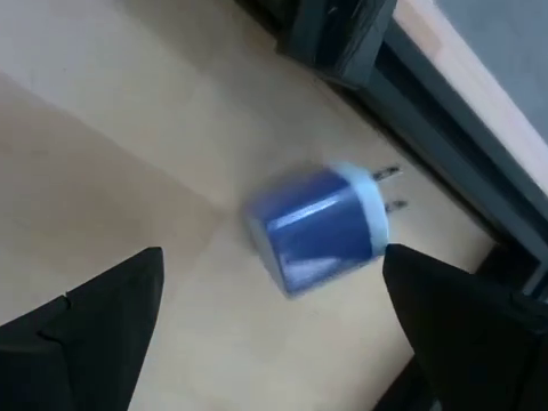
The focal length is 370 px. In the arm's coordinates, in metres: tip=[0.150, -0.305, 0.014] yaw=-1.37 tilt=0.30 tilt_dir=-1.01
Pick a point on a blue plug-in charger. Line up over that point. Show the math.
Blue plug-in charger: at (319, 226)
Where the gripper would land: (284, 266)
Offset right in the picture ≈ 0.008 m
Offset up in the picture ≈ 0.013 m
Picture right, in the arm's axes = (cos(yaw), sin(yaw)) = (cos(-1.37), sin(-1.37)) = (0.199, -0.980)
Picture up, in the arm's axes = (-sin(yaw), cos(yaw)) = (0.980, 0.199)
Move = offset right × picture right + offset up × picture up = 0.008 × (0.199, -0.980) + 0.013 × (0.980, 0.199) = (0.014, -0.005) m
New position = tip + move = (0.150, -0.305) + (0.014, -0.005) = (0.164, -0.310) m
Distance to move = √(0.014² + (-0.005)²) = 0.015 m
Lined up already (within 0.02 m)? 0.015 < 0.02, so yes
